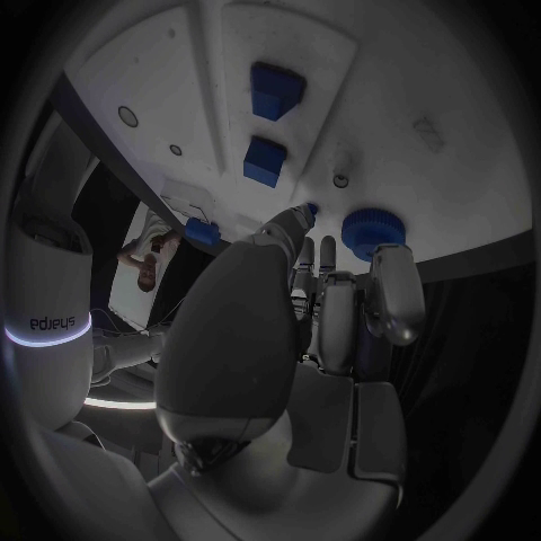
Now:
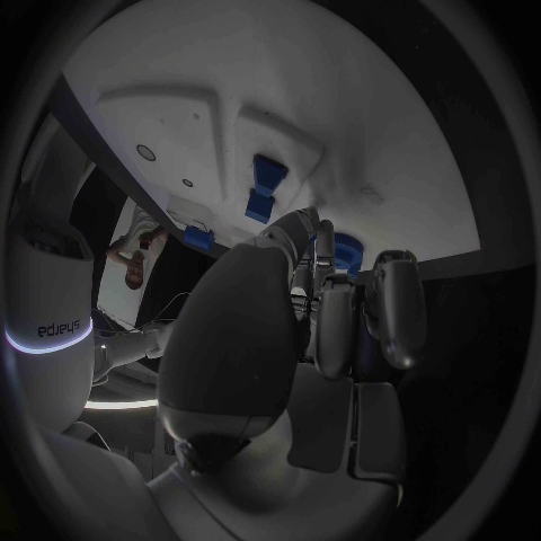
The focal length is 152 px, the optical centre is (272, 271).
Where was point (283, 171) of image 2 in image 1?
[297, 86]
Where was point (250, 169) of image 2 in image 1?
[248, 96]
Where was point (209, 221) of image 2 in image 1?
[209, 208]
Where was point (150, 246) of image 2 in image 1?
[162, 249]
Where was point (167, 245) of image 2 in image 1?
[179, 248]
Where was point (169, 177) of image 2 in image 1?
[156, 147]
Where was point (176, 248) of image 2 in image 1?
[188, 252]
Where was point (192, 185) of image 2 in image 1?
[181, 152]
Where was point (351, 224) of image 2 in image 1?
[394, 192]
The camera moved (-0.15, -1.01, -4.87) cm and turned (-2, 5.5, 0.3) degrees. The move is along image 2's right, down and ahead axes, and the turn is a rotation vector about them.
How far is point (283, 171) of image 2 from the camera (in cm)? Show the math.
Match in image 1: (297, 86)
Lens distortion: too large to triangulate
Depth ≈ 9.1 cm
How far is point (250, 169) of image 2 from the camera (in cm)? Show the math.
Match in image 1: (248, 96)
Lens distortion: too large to triangulate
Depth ≈ 10.1 cm
